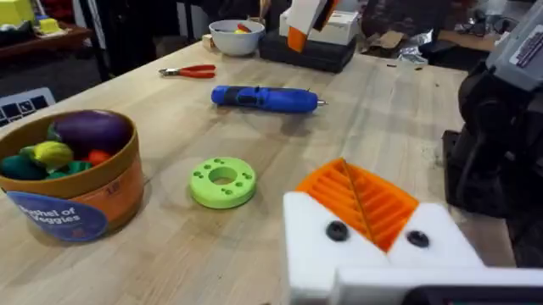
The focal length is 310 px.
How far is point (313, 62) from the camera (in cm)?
79.0
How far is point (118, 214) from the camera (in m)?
0.339
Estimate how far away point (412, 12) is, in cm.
171.8
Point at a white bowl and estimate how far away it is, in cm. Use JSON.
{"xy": [236, 36], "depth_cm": 79.4}
